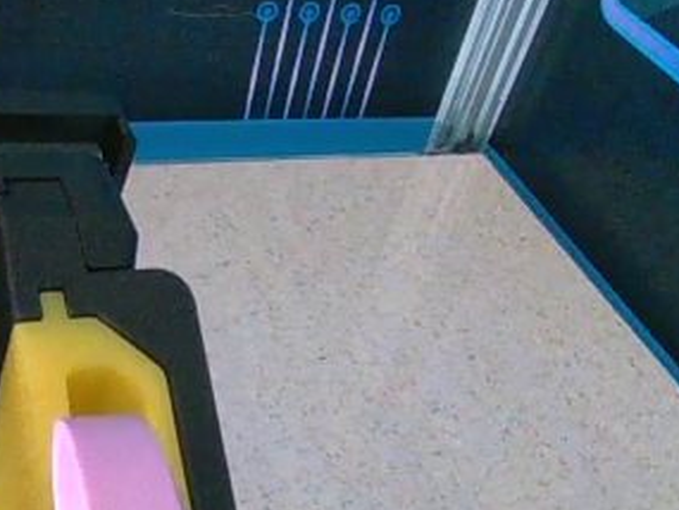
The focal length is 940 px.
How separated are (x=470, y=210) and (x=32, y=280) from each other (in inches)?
26.99

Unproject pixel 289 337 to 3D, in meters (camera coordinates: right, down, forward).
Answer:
(-0.033, 0.054, 0.608)

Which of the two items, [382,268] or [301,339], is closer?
[301,339]

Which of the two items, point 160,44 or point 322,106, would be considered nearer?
point 160,44

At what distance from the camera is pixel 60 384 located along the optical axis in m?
0.108

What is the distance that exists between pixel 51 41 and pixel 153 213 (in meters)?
0.159

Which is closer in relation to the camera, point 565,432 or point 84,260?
point 84,260

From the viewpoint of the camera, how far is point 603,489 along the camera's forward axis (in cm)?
57.2

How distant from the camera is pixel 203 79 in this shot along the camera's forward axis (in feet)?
2.568

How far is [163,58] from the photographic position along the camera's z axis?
755 mm

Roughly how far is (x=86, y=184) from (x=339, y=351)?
1.593ft

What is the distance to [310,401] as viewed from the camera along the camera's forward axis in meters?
0.567

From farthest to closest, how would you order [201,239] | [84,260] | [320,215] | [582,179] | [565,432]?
[582,179], [320,215], [201,239], [565,432], [84,260]

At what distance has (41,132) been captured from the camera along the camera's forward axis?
0.465 feet

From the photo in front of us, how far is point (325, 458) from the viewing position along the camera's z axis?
533mm

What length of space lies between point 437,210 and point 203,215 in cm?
19.5

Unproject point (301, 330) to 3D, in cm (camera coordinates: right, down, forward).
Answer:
(-2.6, 4.9, 61.5)

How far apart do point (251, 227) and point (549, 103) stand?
29.4 cm

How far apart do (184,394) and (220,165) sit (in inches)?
25.25

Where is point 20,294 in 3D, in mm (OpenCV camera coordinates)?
(-40, 5, 114)

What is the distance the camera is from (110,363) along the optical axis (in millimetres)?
113

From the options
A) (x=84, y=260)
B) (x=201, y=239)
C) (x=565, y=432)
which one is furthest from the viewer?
(x=201, y=239)

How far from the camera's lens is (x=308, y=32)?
0.798 metres
